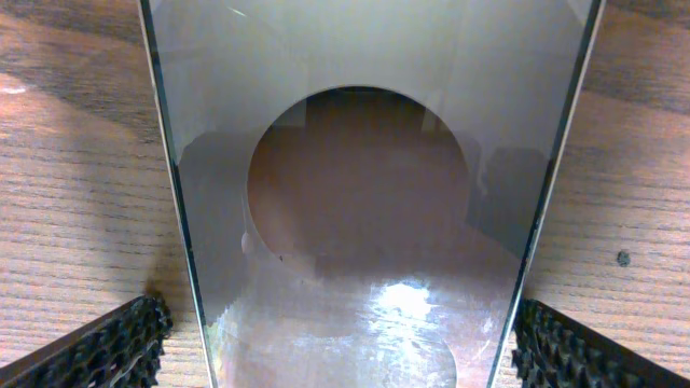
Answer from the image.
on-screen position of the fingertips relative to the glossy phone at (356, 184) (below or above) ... below
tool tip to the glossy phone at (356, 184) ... 4 cm
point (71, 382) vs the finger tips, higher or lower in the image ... lower
